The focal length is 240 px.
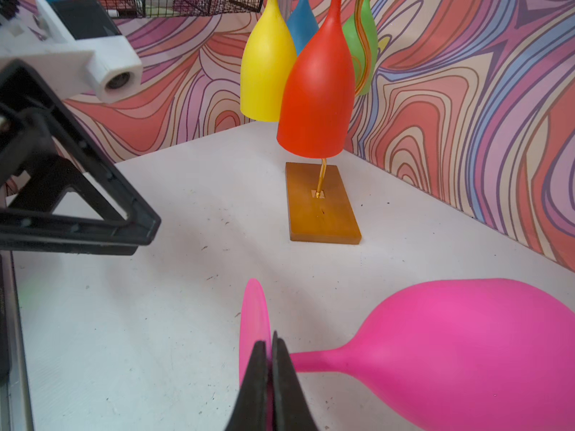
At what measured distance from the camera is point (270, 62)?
29.7 centimetres

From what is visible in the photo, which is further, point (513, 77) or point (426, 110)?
point (426, 110)

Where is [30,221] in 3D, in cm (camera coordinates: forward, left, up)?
(8.4, 10.0, -0.2)

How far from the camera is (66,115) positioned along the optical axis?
91 millimetres

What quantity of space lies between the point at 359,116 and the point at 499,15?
28.7cm

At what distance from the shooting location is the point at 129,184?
109mm

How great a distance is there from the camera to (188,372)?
0.262 metres

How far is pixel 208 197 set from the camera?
1.545 feet

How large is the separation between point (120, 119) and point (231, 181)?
307 millimetres

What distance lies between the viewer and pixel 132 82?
16.3cm

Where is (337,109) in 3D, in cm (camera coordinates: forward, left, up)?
(24.9, -4.9, 10.0)

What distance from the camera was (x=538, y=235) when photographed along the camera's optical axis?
0.505m

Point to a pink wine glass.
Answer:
[487,355]

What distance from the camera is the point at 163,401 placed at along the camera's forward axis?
0.790 feet

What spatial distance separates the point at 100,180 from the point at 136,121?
1.901 ft

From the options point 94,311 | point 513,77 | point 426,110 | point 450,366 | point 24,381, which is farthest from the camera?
point 426,110

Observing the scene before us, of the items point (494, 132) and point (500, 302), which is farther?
point (494, 132)

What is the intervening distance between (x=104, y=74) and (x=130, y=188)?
8.5 cm
